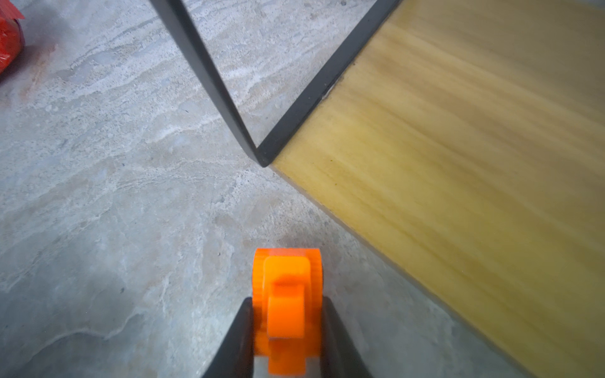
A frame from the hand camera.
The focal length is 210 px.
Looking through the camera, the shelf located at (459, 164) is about 0.11 meters away.
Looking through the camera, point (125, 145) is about 0.16 meters away.
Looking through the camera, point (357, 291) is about 0.11 meters away.
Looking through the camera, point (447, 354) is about 0.10 meters away.
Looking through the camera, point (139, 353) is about 0.12 meters away.
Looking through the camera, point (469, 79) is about 0.13 meters away.
